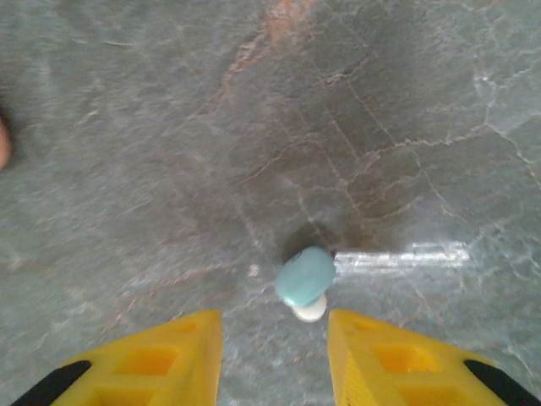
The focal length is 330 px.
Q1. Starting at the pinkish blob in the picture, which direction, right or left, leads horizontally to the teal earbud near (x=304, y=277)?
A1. Right.

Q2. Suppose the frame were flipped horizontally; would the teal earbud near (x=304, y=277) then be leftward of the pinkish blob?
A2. Yes.

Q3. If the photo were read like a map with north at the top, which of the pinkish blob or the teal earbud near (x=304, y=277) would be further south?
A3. The teal earbud.

